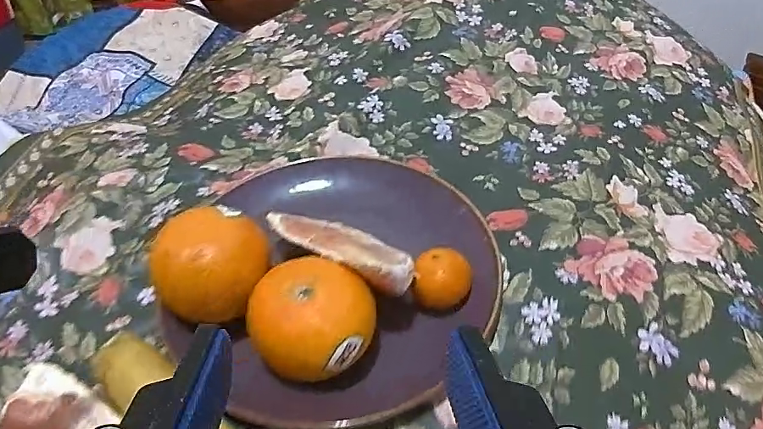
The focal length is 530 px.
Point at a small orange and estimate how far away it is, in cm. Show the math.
Position in the image: (309, 314)
Endpoints: (260, 355), (362, 279)
Apparent size = sqrt((362 - 260)^2 + (355 - 279)^2) = 127 px
Real size: about 6.0 cm
Distance from the camera = focal length * real size / apparent size = 530 * 6.0 / 127 = 25.0 cm
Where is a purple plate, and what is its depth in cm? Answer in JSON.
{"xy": [398, 203], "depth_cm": 33.3}
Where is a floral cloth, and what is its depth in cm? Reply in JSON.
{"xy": [615, 158], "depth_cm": 35.8}
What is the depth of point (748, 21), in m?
1.045
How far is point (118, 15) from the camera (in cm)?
102.8
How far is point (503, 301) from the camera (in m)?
0.276
